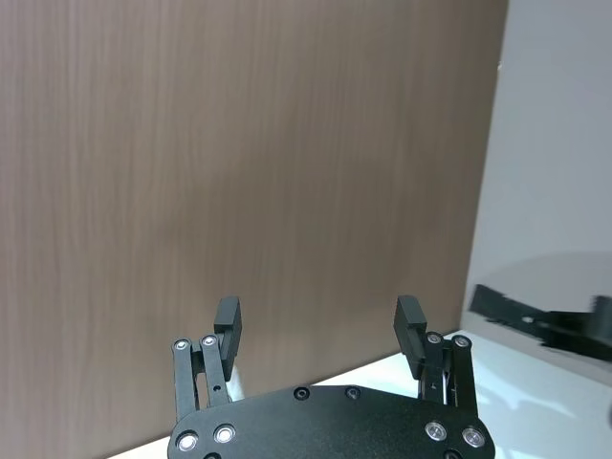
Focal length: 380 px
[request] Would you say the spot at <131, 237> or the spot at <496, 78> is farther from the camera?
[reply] The spot at <496, 78>
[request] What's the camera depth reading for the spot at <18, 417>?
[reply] 34.7 centimetres
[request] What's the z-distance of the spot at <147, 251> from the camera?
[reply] 39.6 centimetres
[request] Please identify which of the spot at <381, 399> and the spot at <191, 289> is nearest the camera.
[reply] The spot at <381, 399>
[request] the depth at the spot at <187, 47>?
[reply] 38.4 centimetres
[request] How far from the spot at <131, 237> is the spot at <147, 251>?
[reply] 2.3 centimetres
